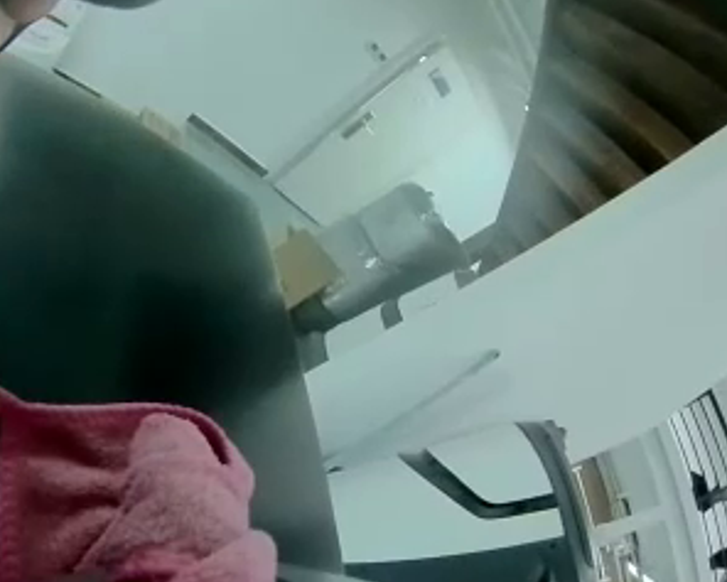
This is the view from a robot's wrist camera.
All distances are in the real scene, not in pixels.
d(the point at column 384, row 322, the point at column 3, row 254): 6.1ft
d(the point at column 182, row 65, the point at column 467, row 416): 10.2ft
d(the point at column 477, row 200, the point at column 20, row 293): 15.6ft
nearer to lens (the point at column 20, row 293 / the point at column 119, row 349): the point at column 20, row 293
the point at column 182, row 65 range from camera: 8.7ft
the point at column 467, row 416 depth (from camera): 4.2ft
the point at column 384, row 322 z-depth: 6.4ft
